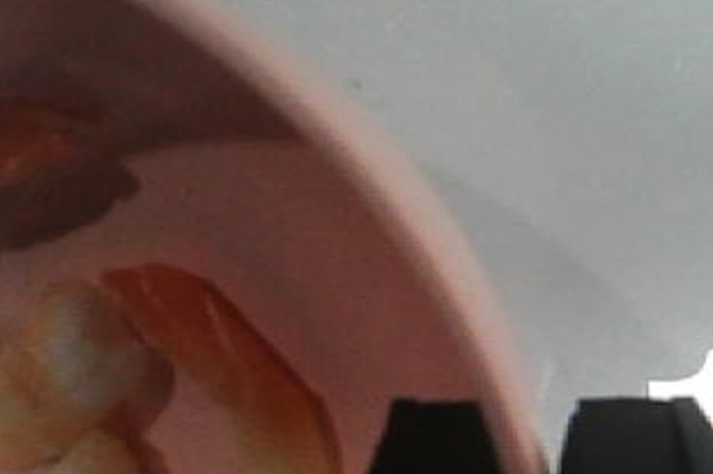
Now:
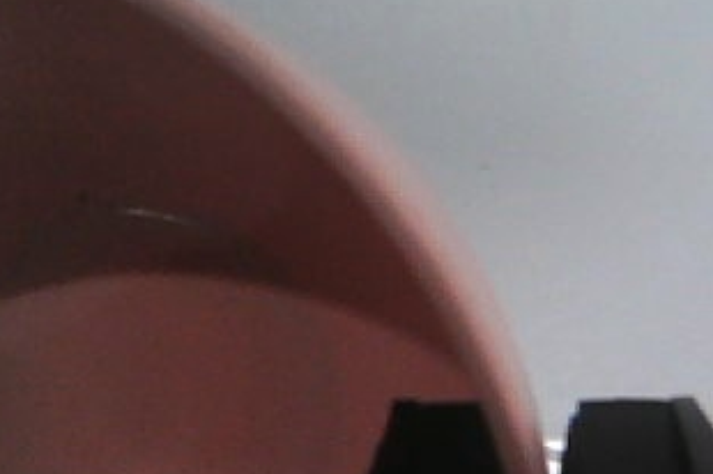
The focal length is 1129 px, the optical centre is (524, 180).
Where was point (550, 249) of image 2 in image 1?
[484, 148]
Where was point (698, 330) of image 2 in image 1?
[711, 237]
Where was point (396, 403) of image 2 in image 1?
on the gripper
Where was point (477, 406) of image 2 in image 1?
on the gripper
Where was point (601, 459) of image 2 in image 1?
on the gripper
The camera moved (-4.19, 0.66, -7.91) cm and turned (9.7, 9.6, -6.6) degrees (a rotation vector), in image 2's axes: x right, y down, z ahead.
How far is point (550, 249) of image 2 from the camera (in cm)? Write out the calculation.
Match in image 1: (484, 148)
Lens distortion: small
With the camera's turn undone = (484, 148) rotated by (-9.7, -9.6, 6.6) degrees = (283, 326)
Shift in x = 283 - 550 = -267 px
Pixels from centre = 283 - 524 = -241 px
Depth = (focal length × move right - pixels from centre × move ahead) / shift = (1129 × (-4.19) - (-241) × (-7.91)) / (-267) = (-4730.51 - 1906.31) / (-267) = -6636.82 / (-267) = 24.9 cm
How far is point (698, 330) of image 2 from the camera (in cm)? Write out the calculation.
Match in image 1: (711, 237)
Lens distortion: small
With the camera's turn undone = (711, 237) rotated by (-9.7, -9.6, 6.6) degrees = (503, 441)
Shift in x = 503 - 698 = -195 px
Pixels from centre = 503 - 524 = -21 px
Depth = (focal length × move right - pixels from centre × move ahead) / shift = (1129 × (-4.19) - (-21) × (-7.91)) / (-195) = (-4730.51 - 166.11) / (-195) = -4896.62 / (-195) = 25.1 cm
